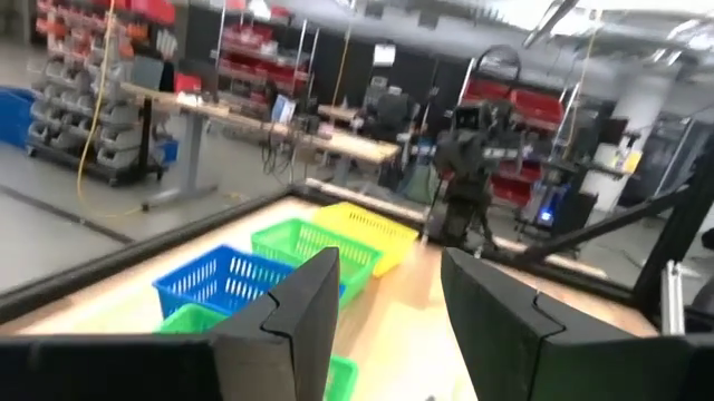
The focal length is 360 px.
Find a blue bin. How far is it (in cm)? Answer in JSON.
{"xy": [18, 115], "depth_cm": 279.9}
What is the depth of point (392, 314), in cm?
46.1
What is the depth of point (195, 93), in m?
2.514
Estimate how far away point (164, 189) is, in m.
2.748
